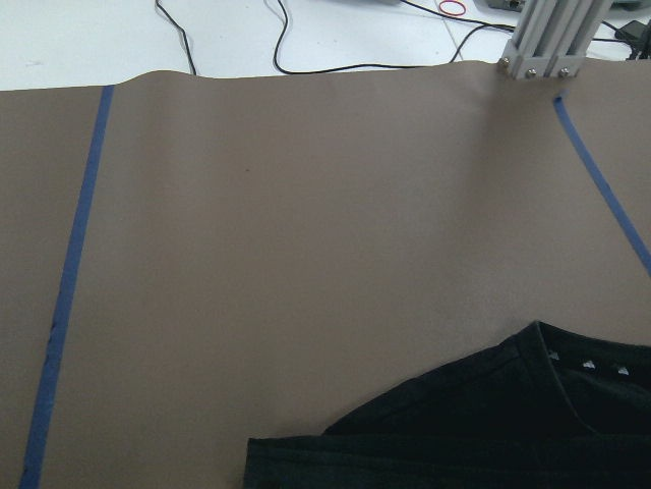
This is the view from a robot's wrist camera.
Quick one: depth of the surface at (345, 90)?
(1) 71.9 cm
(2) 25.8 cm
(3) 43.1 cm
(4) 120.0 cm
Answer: (3) 43.1 cm
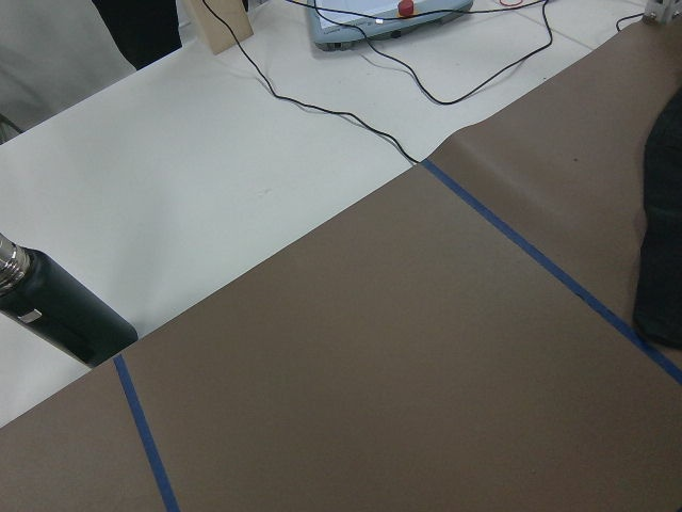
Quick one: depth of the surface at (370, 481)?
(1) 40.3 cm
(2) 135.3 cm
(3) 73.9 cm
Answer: (1) 40.3 cm
